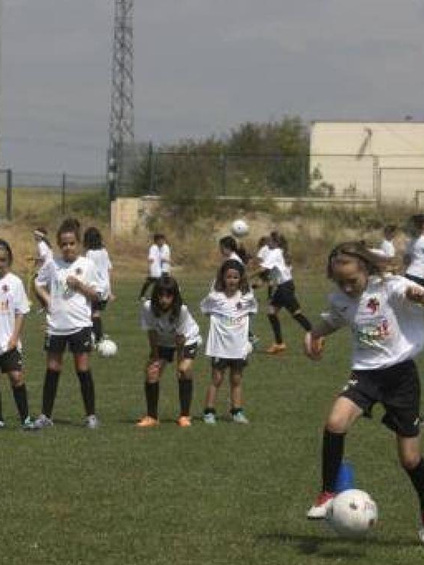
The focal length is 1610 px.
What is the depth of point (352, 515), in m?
9.055
